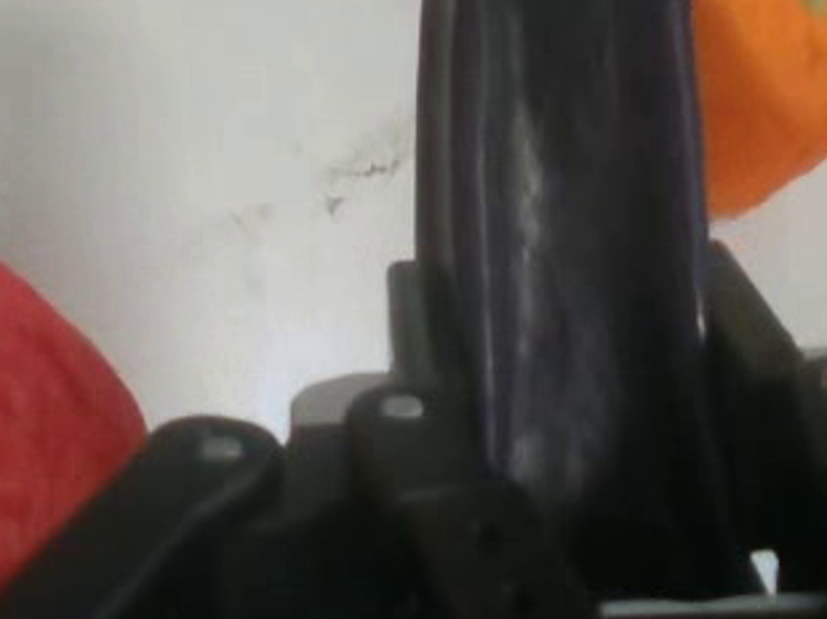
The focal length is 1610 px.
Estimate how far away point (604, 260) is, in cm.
16.4
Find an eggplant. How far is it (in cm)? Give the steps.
Position in the image: (561, 206)
Edges: (422, 28), (686, 13)
Size in the image = √((686 - 422)² + (28 - 13)²) = 264 px
Actual size ≈ 2.9 cm
Distance = focal length × actual size / size in the image = 1610 × 2.9 / 264 = 17.7 cm
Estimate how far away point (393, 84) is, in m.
0.345
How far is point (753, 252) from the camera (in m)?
0.363
